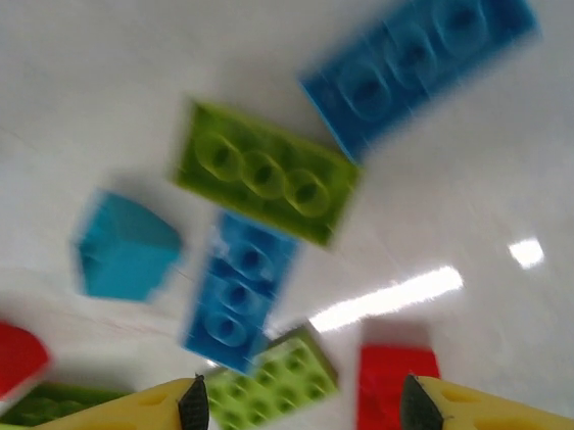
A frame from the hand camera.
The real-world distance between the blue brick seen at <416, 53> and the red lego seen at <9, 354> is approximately 9 inches.
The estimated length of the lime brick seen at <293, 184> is 2 inches.
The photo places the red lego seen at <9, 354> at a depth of 8 inches.
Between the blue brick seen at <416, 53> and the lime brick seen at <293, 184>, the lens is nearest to the blue brick.
